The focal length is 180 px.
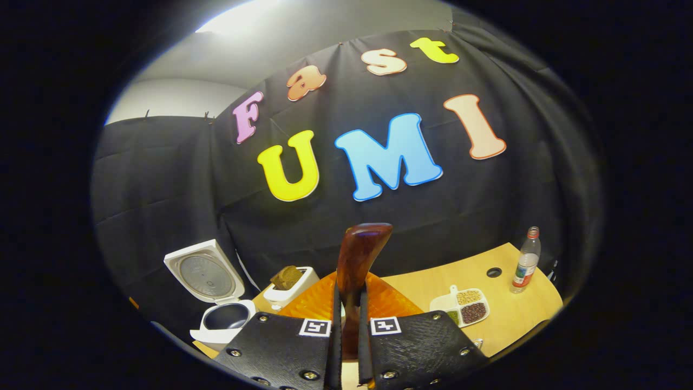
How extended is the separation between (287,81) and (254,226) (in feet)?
3.13

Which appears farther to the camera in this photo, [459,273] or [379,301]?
[459,273]

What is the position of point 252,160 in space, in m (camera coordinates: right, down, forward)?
(-0.520, -0.233, 0.818)

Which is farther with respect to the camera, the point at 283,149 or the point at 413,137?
the point at 283,149

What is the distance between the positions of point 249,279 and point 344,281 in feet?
4.38

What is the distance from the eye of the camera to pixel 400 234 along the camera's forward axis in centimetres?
65.0

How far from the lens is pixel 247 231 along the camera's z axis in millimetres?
911

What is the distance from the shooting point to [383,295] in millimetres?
89

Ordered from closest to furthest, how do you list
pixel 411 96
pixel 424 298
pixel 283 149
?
pixel 424 298 < pixel 411 96 < pixel 283 149

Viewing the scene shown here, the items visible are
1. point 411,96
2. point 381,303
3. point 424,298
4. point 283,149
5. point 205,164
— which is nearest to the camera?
point 381,303

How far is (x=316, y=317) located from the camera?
0.222 ft

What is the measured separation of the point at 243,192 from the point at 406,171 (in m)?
0.85

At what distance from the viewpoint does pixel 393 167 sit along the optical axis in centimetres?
62.9

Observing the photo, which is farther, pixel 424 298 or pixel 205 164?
pixel 205 164

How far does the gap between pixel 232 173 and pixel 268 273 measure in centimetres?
74.4

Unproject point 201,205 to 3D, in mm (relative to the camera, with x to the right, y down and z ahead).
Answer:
(-980, 52, 850)

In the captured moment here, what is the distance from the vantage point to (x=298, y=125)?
0.73 meters

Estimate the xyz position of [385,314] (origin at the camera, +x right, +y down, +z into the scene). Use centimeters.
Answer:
(1.9, 6.9, 7.0)

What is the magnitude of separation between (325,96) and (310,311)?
856mm

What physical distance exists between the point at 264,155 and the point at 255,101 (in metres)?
0.44

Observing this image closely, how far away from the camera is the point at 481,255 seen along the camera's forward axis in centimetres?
48.6

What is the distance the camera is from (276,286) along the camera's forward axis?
462 millimetres

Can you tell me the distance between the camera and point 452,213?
570 millimetres
